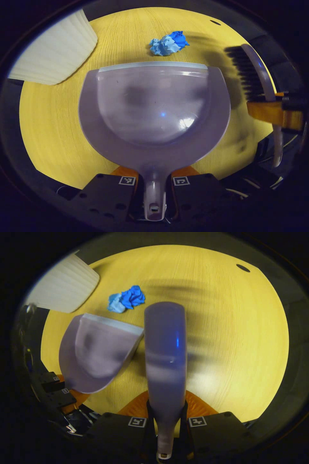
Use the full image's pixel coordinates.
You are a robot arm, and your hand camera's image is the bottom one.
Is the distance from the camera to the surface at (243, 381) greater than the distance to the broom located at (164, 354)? Yes.
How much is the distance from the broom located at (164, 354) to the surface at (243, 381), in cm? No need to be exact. 19
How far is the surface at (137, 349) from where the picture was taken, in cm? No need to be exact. 19
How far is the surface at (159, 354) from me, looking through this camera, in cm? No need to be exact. 8
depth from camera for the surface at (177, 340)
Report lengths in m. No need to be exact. 0.08
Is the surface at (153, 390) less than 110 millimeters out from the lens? Yes.
